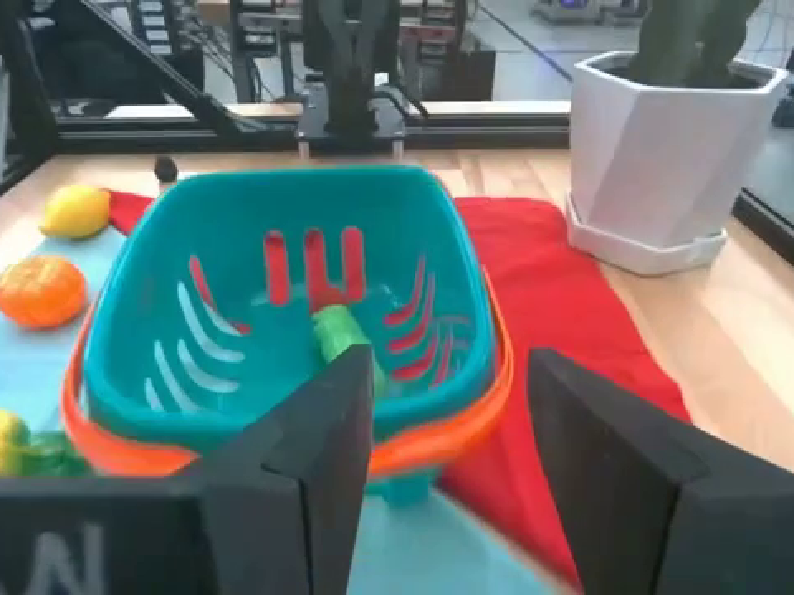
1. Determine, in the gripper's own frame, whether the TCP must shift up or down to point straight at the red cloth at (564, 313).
In the gripper's own frame, the vertical direction toward the red cloth at (564, 313) is down.
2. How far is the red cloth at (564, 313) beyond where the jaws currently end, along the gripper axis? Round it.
The gripper's remaining advance to be level with the red cloth at (564, 313) is 0.25m.
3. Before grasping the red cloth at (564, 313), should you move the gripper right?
yes
